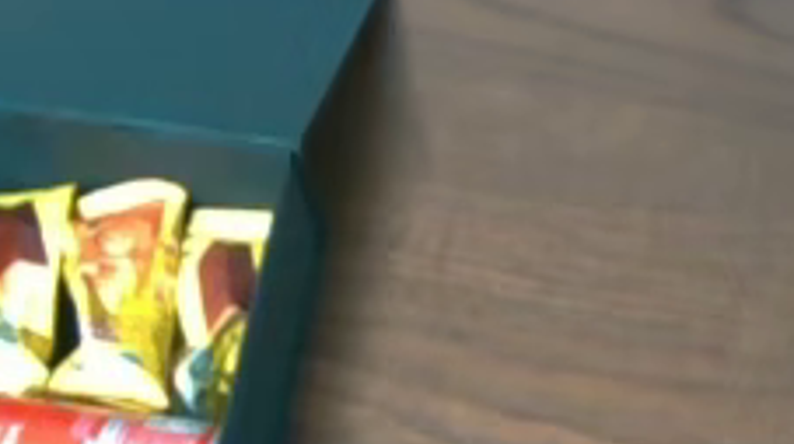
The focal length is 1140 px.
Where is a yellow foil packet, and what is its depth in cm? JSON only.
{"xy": [124, 263], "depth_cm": 49.0}
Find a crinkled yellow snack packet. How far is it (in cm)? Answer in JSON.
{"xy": [15, 225], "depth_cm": 49.8}
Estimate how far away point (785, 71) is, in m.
0.563
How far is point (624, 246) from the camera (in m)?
0.533
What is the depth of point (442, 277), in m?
0.528
